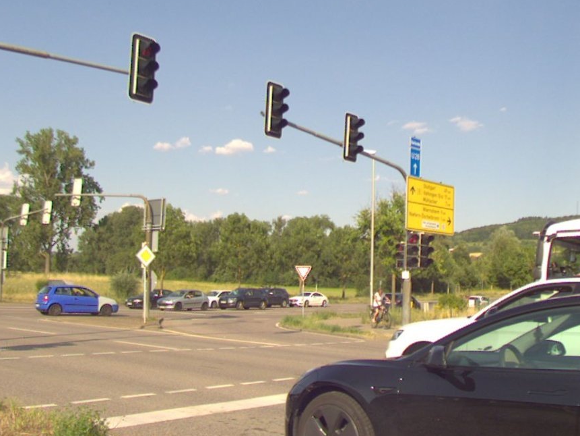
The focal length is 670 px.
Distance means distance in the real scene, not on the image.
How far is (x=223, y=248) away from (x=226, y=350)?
53486mm

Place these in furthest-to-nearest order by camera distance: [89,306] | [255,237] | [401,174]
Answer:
[255,237] > [89,306] > [401,174]

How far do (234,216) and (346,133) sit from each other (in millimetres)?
52019

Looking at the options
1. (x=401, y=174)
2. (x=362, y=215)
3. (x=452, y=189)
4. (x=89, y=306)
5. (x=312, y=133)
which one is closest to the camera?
(x=312, y=133)

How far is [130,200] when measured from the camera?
31.3m

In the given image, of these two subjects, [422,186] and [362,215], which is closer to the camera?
[422,186]

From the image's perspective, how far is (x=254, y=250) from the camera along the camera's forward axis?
68703 millimetres

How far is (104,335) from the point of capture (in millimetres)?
21570

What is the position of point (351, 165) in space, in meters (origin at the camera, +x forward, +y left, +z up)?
(19.43, -1.78, 1.46)

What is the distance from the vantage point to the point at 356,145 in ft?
64.1

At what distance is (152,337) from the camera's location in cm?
2108

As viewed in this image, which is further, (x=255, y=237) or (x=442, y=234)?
(x=255, y=237)

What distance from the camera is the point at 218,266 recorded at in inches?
2738

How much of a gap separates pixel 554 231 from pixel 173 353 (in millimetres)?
8793

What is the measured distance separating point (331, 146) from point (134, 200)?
14.5 meters

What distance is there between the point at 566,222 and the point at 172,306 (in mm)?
34914

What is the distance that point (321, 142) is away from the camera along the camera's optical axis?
1887 centimetres

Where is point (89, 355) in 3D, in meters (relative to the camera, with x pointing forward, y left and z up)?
(14.13, 4.24, -2.83)

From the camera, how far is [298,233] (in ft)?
261

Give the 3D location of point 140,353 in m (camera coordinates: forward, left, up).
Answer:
(15.03, 3.36, -2.96)

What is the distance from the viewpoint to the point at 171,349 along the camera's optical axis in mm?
16738

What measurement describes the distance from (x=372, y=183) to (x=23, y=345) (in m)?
18.9

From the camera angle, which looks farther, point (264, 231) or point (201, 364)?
point (264, 231)
